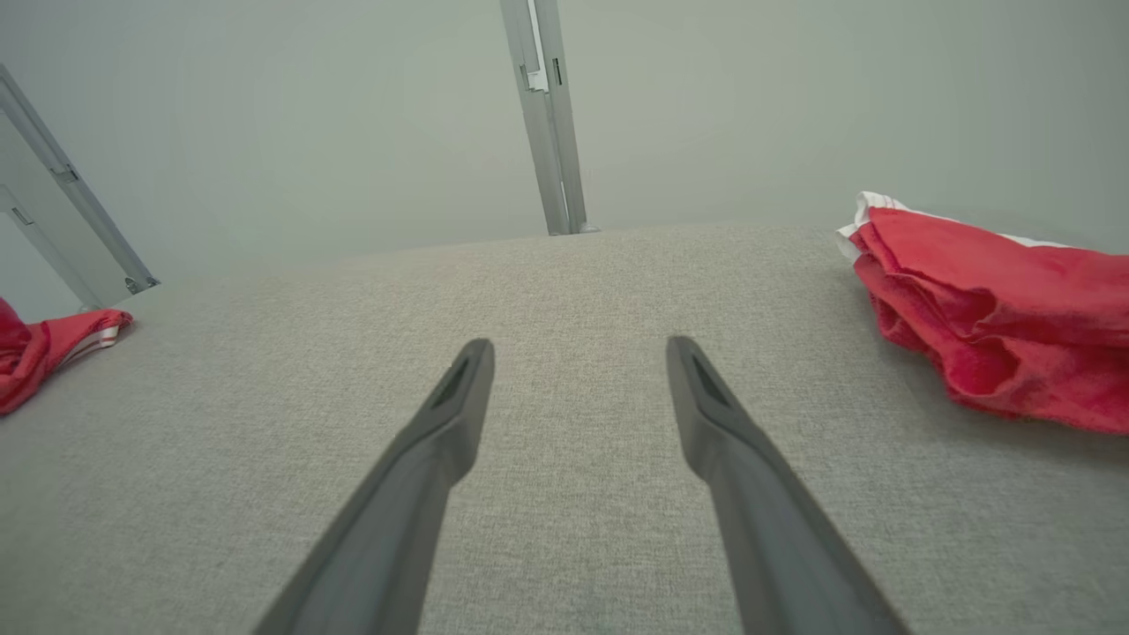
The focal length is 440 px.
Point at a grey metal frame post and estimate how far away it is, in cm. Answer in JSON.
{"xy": [523, 23], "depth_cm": 56.6}
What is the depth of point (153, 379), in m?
0.317
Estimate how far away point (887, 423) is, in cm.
19.4
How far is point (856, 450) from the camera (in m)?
0.186
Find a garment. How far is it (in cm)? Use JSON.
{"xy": [1001, 302], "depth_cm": 17.0}
